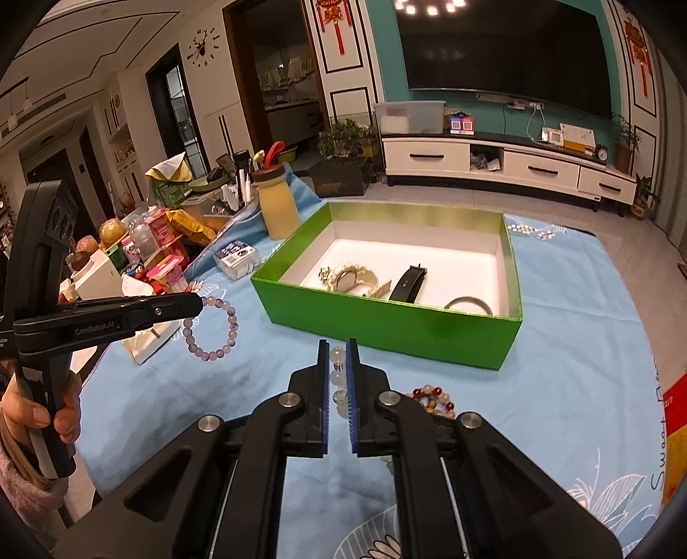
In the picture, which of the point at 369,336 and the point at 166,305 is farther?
the point at 369,336

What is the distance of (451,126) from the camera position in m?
1.432

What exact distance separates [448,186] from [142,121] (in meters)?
3.883

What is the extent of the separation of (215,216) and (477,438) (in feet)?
1.921

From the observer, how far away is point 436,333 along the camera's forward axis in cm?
21.7

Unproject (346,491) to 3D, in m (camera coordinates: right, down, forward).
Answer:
(0.006, 0.165, 0.158)

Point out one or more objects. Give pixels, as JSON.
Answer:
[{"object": "clear bead bracelet", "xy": [337, 374]}]

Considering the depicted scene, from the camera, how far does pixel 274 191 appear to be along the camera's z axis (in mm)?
455

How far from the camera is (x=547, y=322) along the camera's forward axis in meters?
0.238

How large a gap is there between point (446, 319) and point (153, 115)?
430.1 cm

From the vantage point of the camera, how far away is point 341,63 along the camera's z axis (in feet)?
5.111

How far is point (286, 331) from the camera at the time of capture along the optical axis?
31.0 centimetres

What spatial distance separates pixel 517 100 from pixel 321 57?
5.042 feet

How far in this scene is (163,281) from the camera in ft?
1.219

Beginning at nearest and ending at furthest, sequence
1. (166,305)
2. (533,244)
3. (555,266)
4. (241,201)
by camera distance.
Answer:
1. (166,305)
2. (555,266)
3. (533,244)
4. (241,201)

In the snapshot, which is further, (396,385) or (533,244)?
(533,244)

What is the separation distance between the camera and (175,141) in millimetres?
2972

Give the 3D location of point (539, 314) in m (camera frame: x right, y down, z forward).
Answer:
(0.242, 0.042, 0.250)
